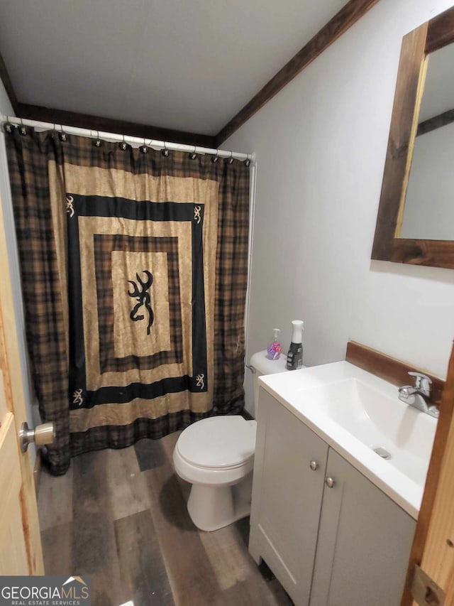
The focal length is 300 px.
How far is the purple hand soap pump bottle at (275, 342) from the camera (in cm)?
160.4
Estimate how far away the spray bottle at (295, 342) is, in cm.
145.0
